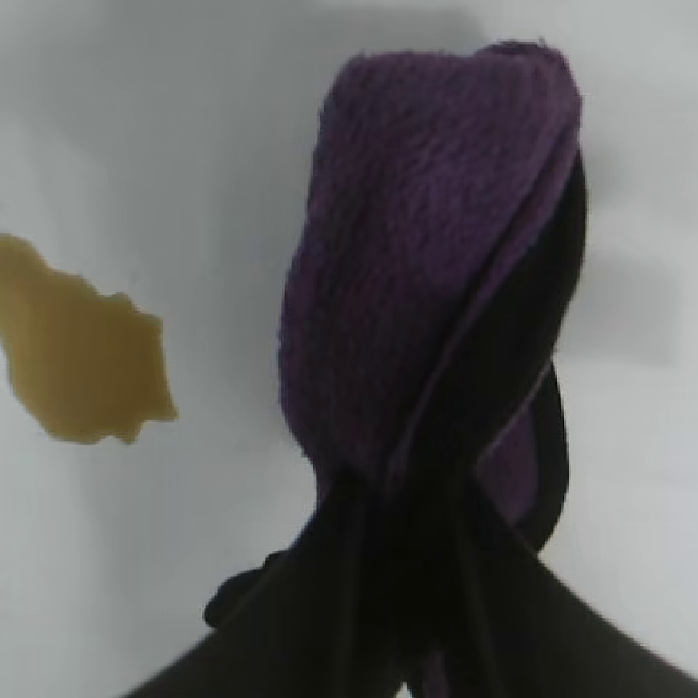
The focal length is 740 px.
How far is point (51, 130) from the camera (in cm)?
20.4
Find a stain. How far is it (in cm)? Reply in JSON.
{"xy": [71, 342], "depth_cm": 21.8}
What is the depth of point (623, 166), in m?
0.167
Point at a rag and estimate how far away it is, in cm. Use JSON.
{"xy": [420, 291], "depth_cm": 11.6}
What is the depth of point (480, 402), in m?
0.122
